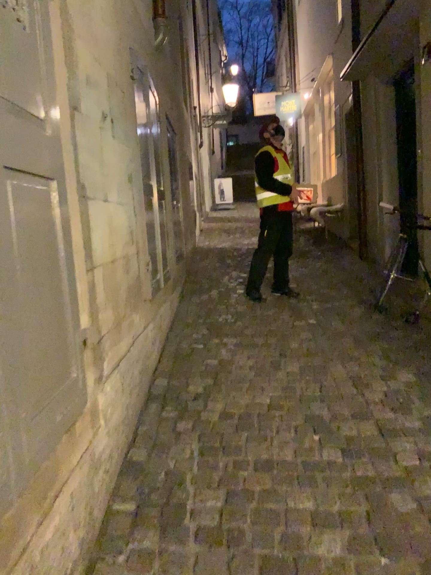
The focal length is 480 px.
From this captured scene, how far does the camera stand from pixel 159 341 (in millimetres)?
3410

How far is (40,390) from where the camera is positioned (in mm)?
1275

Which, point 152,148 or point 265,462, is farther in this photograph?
point 152,148

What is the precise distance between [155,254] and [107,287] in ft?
4.50

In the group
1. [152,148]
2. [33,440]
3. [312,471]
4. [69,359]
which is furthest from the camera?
[152,148]

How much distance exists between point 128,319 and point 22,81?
58.0 inches

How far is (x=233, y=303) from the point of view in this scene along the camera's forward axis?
4.63 metres

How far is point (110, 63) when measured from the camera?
93.1 inches

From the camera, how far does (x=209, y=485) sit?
1.92 m

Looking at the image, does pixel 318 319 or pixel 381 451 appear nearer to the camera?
pixel 381 451

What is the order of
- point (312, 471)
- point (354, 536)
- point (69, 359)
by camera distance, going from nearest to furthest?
point (69, 359), point (354, 536), point (312, 471)

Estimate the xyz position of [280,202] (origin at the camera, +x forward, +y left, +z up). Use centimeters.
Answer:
(466, -64, 77)

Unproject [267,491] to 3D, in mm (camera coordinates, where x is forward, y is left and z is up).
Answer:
(1874, -206, -825)

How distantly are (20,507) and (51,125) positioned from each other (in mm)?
1057

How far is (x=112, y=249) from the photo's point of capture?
7.48ft

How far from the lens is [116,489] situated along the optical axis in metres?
1.89

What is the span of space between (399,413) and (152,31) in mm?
3604

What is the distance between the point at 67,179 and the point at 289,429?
1.56 metres

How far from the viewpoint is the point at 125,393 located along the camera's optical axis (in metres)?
2.18

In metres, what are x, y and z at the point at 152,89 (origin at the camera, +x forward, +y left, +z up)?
(3.93, 0.51, 1.57)

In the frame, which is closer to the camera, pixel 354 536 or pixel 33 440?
pixel 33 440

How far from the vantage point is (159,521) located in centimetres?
172

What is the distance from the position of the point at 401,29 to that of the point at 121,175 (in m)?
3.25
